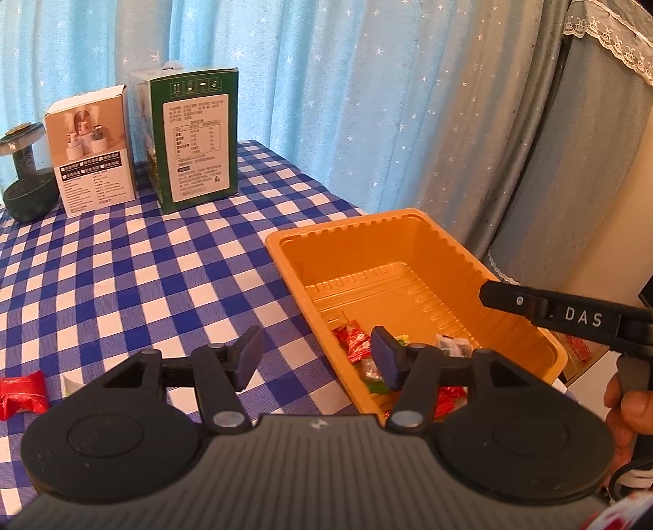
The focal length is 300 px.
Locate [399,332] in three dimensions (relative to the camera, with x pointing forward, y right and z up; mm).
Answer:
(318, 89, -80)

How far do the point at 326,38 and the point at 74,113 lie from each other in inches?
23.69

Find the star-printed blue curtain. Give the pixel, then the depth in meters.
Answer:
[326,102], 0.745 meters

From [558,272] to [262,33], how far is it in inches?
51.10

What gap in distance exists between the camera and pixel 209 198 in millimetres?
454

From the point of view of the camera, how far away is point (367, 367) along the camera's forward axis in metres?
0.263

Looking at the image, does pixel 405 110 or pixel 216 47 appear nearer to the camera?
pixel 216 47

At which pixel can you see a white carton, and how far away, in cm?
(92, 151), 35.6 cm

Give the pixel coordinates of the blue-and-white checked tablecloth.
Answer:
[123, 264]

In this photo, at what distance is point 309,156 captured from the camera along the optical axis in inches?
33.22

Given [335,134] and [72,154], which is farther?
[335,134]

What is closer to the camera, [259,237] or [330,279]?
[330,279]

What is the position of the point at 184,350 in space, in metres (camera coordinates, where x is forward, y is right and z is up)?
(0.263, -0.128, -0.089)

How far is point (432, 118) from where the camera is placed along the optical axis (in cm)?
90.0

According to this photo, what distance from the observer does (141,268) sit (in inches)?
12.96

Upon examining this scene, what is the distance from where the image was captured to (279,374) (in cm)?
26.3

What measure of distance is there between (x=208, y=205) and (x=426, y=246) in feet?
1.065

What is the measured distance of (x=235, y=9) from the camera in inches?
19.06

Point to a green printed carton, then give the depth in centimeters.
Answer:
(196,138), 38.3 centimeters

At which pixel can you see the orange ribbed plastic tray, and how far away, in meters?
[412,244], 0.391 meters

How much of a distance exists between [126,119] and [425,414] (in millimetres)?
519

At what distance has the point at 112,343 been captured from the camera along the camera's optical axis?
0.815 ft
